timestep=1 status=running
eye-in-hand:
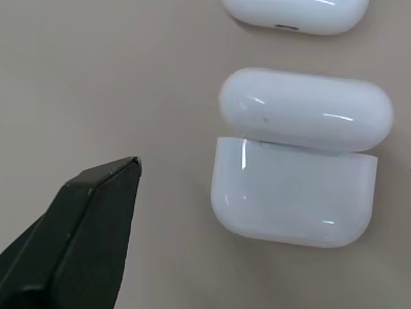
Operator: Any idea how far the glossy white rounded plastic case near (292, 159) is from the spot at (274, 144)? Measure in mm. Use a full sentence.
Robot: Going straight from the glossy white rounded plastic case near (292, 159) to the spot at (274, 144) covers 7 millimetres.
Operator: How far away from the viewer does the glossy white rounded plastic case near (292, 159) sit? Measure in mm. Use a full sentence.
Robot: The range from the camera to the glossy white rounded plastic case near (292, 159) is 116 millimetres.
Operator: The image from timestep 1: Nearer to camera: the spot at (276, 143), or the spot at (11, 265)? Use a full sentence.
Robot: Depth-wise, of the spot at (276, 143) and the spot at (11, 265), the nearer is the spot at (11, 265).
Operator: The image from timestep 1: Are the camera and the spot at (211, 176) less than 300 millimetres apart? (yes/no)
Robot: Yes.
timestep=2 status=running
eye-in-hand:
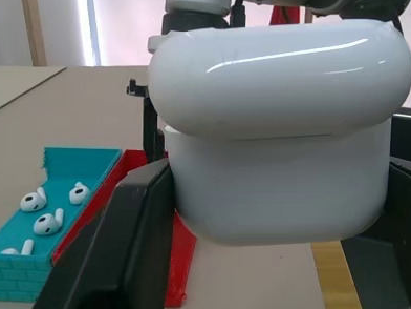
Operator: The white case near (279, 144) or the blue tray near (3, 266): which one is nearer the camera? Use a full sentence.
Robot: Between the white case near (279, 144) and the blue tray near (3, 266), the lens is nearest to the white case.
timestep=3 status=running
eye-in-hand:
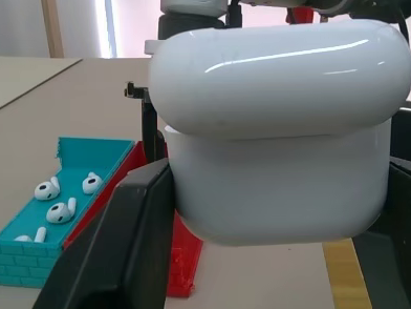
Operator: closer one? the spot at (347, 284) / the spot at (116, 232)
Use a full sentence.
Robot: Of the spot at (347, 284) and the spot at (116, 232), nearest the camera position is the spot at (116, 232).
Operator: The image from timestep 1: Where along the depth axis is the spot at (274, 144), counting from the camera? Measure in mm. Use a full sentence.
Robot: In camera coordinates, the spot at (274, 144) has a depth of 116 millimetres.
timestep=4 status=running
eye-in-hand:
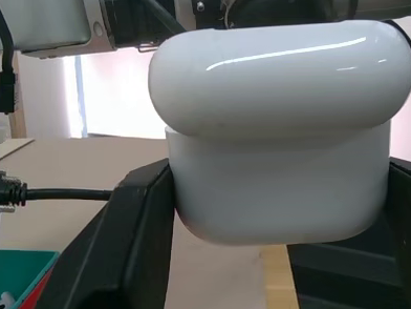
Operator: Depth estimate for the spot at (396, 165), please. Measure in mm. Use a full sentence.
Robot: The spot at (396, 165) appears at a camera distance of 91 millimetres.
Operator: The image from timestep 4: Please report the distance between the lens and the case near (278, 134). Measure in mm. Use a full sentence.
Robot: The depth at the case near (278, 134) is 80 millimetres.
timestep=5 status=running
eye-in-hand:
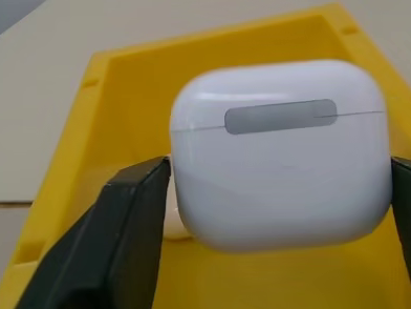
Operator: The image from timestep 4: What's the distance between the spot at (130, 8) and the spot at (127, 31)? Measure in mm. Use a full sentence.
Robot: The 3D distance between the spot at (130, 8) and the spot at (127, 31) comes to 14 millimetres.
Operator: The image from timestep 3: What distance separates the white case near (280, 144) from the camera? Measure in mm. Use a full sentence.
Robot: The distance between the lens and the white case near (280, 144) is 83 millimetres.
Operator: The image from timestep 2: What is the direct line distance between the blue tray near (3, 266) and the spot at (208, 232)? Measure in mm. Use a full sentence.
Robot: The spot at (208, 232) lies at a distance from the blue tray near (3, 266) of about 187 millimetres.
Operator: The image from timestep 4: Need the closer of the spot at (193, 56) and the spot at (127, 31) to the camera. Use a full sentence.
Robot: Checking the spot at (193, 56) against the spot at (127, 31), the one with less depth is the spot at (193, 56).
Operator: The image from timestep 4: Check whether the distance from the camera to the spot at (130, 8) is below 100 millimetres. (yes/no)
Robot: No.
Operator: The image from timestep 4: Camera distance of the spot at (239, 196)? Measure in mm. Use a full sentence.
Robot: The distance from the camera to the spot at (239, 196) is 89 millimetres.
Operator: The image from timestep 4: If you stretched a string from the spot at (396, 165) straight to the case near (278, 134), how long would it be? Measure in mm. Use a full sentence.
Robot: The actual distance between the spot at (396, 165) and the case near (278, 134) is close to 32 millimetres.
